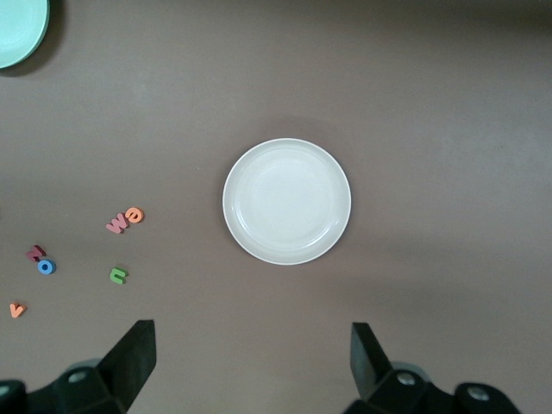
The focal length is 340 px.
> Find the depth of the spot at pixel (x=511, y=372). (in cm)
around 57.1 cm
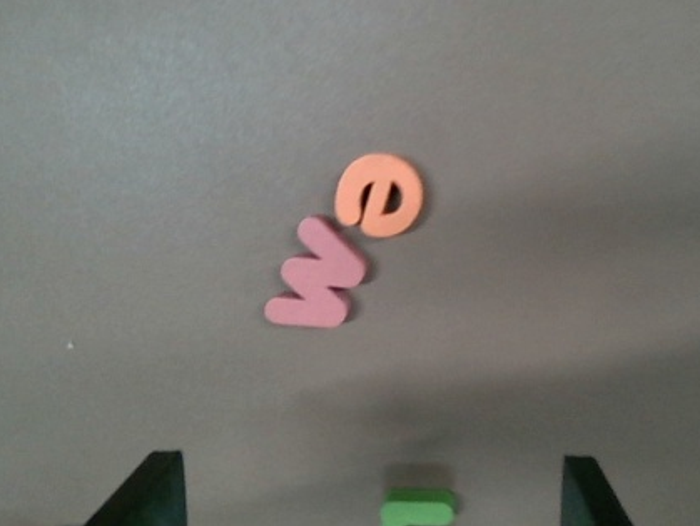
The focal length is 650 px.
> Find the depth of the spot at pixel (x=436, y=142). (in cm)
around 19.6 cm
